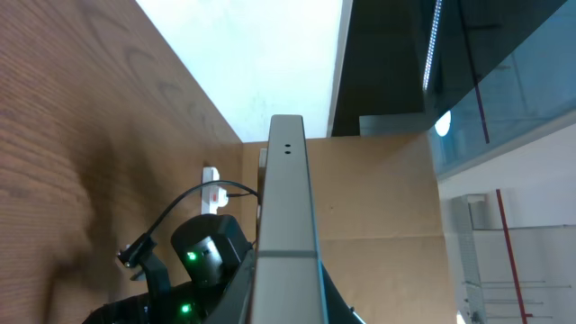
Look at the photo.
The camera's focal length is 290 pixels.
1. Which is farther from the spot the photo was taken from, the surface at column 354, row 286 or the surface at column 83, row 167?
The surface at column 354, row 286
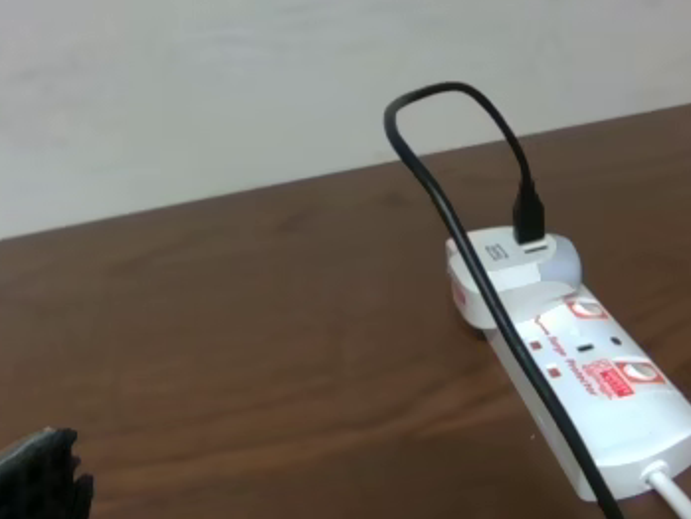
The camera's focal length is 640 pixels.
2. Which is farther from the spot the photo was taken from, the surface at column 410, row 361 or the pale wall at column 244, row 30?
The pale wall at column 244, row 30
